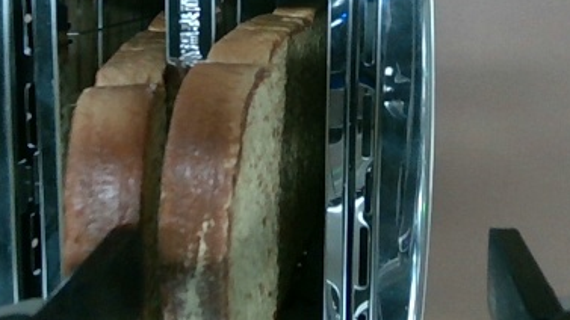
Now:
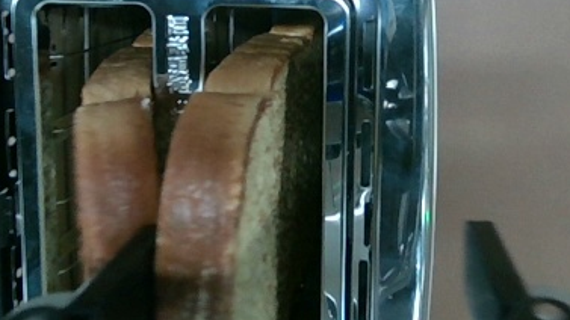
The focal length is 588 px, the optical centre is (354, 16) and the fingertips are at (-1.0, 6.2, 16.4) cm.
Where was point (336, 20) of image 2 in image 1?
out of view
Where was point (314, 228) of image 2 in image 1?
[316, 204]
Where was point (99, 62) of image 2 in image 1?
[116, 45]
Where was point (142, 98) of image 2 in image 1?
[150, 85]
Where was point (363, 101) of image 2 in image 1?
[364, 84]
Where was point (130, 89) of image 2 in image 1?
[143, 74]
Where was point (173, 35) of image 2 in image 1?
[185, 12]
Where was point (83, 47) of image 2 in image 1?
[97, 26]
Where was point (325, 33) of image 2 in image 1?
[329, 12]
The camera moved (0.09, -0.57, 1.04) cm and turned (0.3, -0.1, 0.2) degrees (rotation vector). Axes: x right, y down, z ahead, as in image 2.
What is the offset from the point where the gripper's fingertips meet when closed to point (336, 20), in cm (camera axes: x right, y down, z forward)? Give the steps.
Match in image 1: out of view, so can't triangulate
Estimated depth ~ 17.4 cm
Right of the camera = (x - centre x) * depth / focal length = (336 - 354) * 17.4 / 588 = -0.5 cm
Down from the camera = (y - centre y) * depth / focal length = (20 - 16) * 17.4 / 588 = 0.1 cm
From the fingertips = (right, down, depth) - fingertips = (-0.5, 0.1, 17.4) - (-1.0, 6.2, 16.4) = (0.5, -6.1, 1.0) cm
Would closing now pinch that exact spot? no
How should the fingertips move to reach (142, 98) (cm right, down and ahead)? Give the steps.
Match in image 1: (150, 85)
Lens distortion: small
With the camera's turn undone = (150, 85) rotated by (-0.3, 0.1, -0.2) degrees = (151, 89)
Shift in x = 151 - 142 = 9 px, too small to triangulate
Estimated depth ~ 17.2 cm
Right of the camera = (x - centre x) * depth / focal length = (142 - 354) * 17.2 / 588 = -6.2 cm
Down from the camera = (y - centre y) * depth / focal length = (98 - 16) * 17.2 / 588 = 2.4 cm
From the fingertips = (right, down, depth) - fingertips = (-6.2, 2.4, 17.2) - (-1.0, 6.2, 16.4) = (-5.2, -3.8, 0.8) cm
Would closing now pinch that exact spot? no
